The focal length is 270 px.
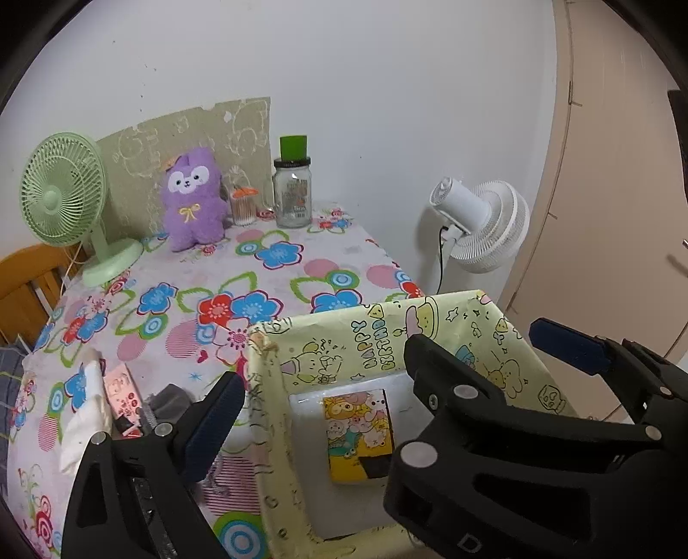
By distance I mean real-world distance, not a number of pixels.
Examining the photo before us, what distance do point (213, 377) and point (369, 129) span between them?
0.63m

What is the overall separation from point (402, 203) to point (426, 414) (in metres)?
0.66

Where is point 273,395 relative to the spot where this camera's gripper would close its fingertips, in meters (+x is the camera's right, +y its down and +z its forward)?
(-0.047, 0.026, 0.026)

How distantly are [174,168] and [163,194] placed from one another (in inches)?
2.36

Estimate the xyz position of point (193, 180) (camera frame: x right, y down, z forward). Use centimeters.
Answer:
(-30.1, -23.5, 41.8)

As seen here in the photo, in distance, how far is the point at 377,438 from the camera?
17.6 centimetres

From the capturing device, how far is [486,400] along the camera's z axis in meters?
0.06

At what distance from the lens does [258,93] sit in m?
0.42

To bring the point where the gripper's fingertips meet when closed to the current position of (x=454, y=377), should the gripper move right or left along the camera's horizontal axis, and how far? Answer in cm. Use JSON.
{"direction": "right", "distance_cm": 3.5}

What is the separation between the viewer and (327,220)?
21.79 inches

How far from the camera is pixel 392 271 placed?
407 mm

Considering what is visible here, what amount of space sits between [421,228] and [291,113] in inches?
21.03

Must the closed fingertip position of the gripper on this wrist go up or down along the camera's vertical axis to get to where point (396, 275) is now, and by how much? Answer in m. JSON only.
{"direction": "up", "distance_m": 0.073}

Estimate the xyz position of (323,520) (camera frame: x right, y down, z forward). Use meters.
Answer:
(-0.017, 0.163, 0.146)

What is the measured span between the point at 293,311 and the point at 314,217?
1.013 feet

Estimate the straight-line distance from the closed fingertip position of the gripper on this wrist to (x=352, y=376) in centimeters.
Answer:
9.7

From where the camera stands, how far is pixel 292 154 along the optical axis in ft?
1.41

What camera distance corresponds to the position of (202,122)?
416 millimetres

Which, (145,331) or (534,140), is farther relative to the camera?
(534,140)

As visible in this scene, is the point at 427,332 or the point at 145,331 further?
the point at 145,331

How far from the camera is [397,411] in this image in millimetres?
218

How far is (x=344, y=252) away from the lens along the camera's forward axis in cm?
44.8

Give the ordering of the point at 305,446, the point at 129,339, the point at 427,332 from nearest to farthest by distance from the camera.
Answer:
the point at 305,446
the point at 427,332
the point at 129,339

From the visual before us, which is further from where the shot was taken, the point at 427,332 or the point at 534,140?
the point at 534,140

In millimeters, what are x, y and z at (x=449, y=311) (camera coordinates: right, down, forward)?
(87, 10, 211)

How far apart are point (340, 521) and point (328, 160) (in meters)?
0.67

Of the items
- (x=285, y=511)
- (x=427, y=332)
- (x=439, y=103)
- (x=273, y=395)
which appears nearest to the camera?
(x=285, y=511)
